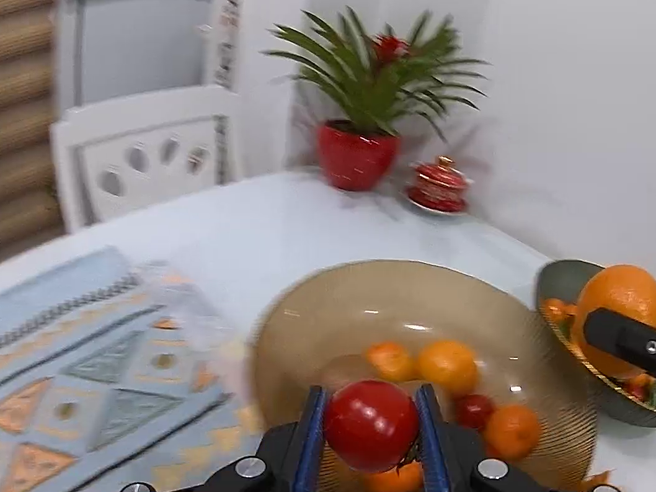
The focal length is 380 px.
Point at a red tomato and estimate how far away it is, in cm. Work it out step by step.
Pixel: (370, 419)
Opposite edges: (336, 391), (404, 454)
Apparent span = sqrt((404 - 336)^2 + (454 - 391)^2) = 93 px
Real span: about 2.7 cm
Depth = focal length * real span / apparent span = 380 * 2.7 / 93 = 11.0 cm
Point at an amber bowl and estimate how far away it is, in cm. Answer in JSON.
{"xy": [353, 306], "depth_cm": 35.6}
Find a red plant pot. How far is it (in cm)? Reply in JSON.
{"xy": [353, 161], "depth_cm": 62.2}
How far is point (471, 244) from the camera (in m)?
0.60
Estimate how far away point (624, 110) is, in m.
0.44
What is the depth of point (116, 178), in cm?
52.5
